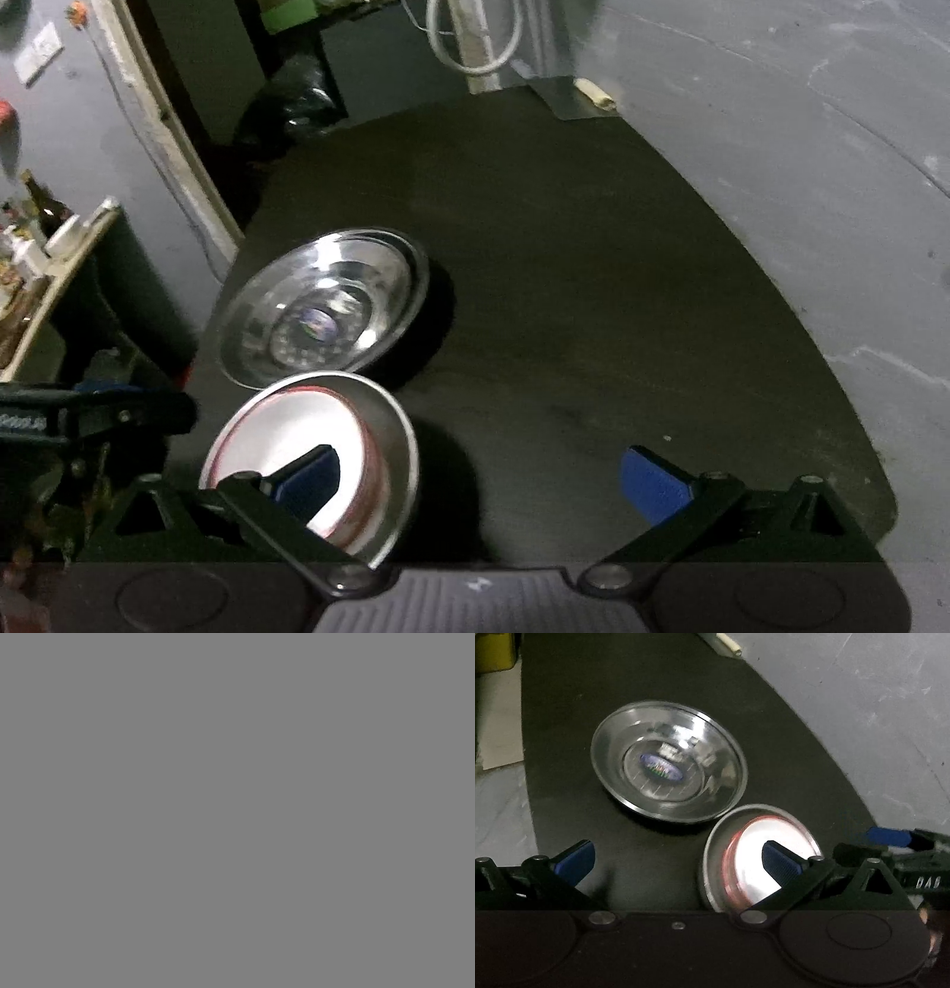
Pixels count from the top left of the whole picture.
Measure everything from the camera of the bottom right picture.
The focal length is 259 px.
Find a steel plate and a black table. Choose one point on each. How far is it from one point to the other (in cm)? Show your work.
Steel plate: at (669, 764), depth ≈ 28.4 cm
Black table: at (613, 681), depth ≈ 36.4 cm
Difference in the image plane ≈ 16.0 cm
Depth difference = 36.4 − 28.4 = 8.0 cm
Distance = √(difference in the image plane² + depth difference²) = √(16.0² + 8.0²) = 17.9 cm
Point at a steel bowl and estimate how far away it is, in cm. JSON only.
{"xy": [748, 854], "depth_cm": 18.1}
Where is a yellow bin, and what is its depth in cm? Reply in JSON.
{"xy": [482, 647], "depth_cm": 108.6}
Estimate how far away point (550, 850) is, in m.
0.202
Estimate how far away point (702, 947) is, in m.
0.047
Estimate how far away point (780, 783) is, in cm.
33.9
